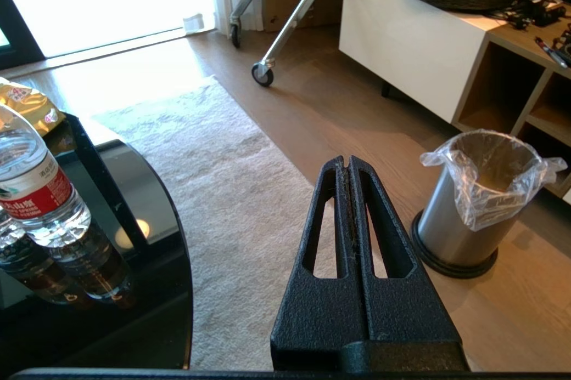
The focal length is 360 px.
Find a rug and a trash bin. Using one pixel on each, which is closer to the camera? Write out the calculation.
Rug: at (240, 191), depth ≈ 108.0 cm
Trash bin: at (497, 172), depth ≈ 84.6 cm
Depths: 84.6 < 108.0
Answer: trash bin
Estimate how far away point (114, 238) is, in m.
0.432
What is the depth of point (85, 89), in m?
1.437
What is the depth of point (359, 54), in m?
1.409
